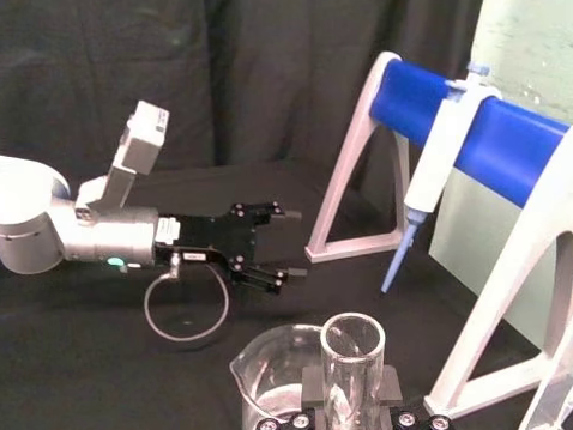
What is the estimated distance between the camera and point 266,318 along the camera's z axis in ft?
1.766

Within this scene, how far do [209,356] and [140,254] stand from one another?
0.414ft

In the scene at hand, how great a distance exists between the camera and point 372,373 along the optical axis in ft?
0.436

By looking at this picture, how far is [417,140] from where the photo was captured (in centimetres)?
48.1

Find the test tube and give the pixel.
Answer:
(353, 367)

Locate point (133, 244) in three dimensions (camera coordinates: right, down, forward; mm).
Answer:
(-143, 28, 450)

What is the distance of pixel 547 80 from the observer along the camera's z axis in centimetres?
76.6

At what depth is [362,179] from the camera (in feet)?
3.257

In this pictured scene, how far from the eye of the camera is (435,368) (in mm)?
483

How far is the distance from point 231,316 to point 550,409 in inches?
13.00

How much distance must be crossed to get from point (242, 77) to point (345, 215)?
1.020 ft

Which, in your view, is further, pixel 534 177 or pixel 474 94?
pixel 474 94

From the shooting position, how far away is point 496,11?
84.2cm

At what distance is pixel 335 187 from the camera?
23.95 inches

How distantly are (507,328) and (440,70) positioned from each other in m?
0.542

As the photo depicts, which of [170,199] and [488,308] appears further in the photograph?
[170,199]

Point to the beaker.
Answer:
[271, 376]

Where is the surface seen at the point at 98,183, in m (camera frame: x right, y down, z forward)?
(-0.163, -0.027, 0.422)

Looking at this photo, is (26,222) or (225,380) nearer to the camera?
(26,222)
